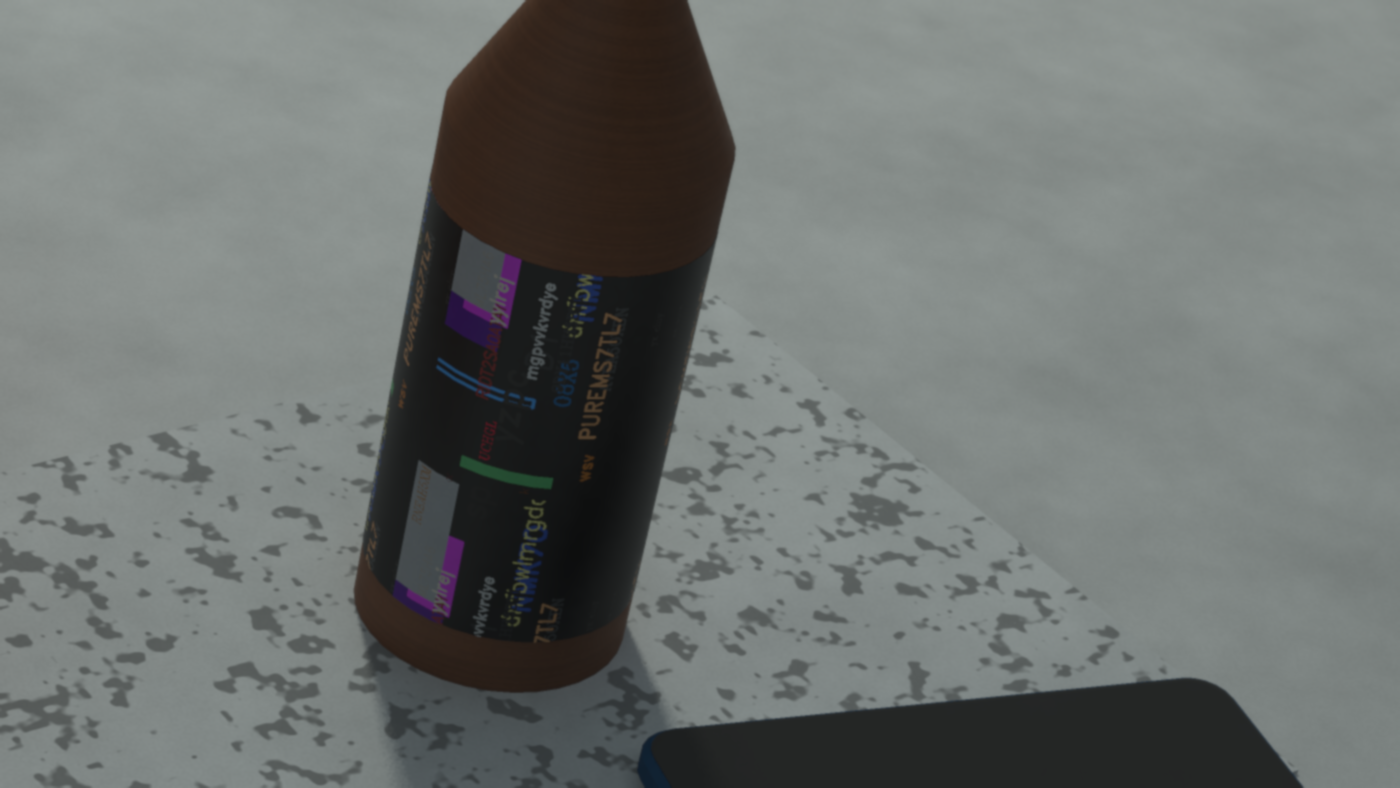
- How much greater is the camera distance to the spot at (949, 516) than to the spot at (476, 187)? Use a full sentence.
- Along the optical axis, the spot at (949, 516) is offset behind the spot at (476, 187) by 16.4 cm.
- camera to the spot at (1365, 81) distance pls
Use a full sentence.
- The camera sees the spot at (1365, 81) at a depth of 127.6 cm.
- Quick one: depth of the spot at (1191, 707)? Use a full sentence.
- The distance between the lens and the spot at (1191, 707) is 93.0 cm.
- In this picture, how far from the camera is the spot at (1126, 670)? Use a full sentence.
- The spot at (1126, 670) has a depth from the camera of 95.2 cm.
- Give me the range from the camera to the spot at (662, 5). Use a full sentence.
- From the lens, the spot at (662, 5) is about 82.3 cm away.
